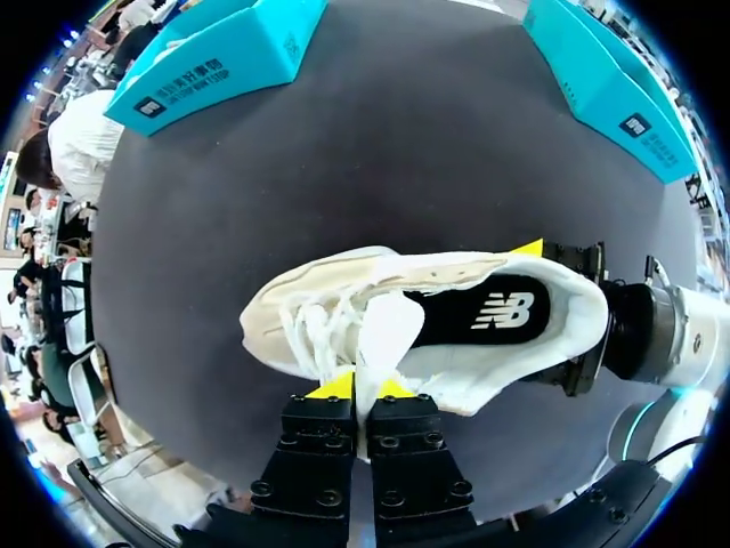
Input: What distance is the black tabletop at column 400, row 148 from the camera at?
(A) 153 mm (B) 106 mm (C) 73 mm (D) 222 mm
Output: (D)
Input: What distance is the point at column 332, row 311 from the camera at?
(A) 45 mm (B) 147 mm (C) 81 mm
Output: (B)
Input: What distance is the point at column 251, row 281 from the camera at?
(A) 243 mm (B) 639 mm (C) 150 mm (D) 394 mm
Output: (A)
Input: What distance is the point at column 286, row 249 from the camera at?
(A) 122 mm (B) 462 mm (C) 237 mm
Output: (C)
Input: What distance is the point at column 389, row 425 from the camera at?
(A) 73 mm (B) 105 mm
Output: (A)
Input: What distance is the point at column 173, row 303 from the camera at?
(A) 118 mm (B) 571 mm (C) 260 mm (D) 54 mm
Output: (C)
